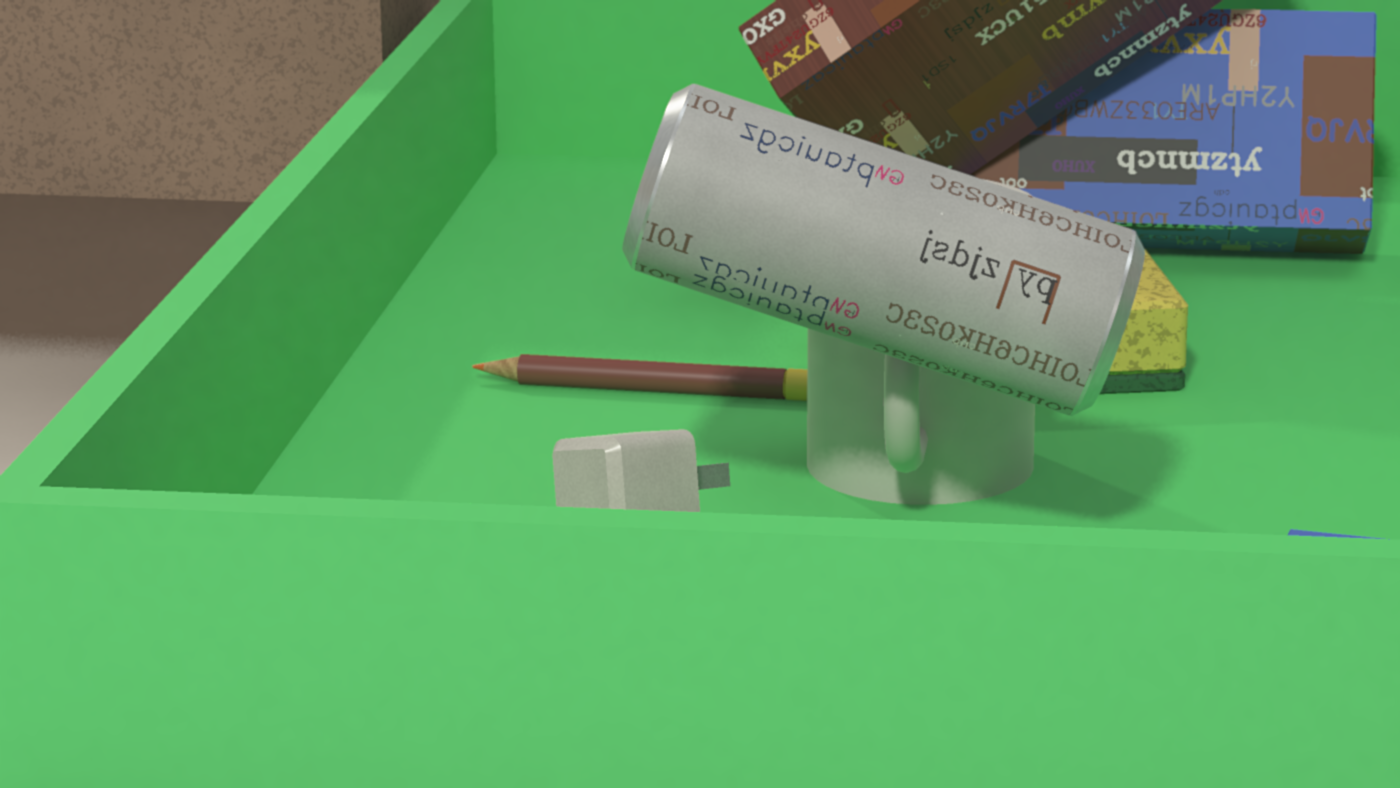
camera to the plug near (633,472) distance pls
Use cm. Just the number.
88.3
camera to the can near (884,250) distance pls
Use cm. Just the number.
91.1
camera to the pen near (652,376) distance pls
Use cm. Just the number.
109.8
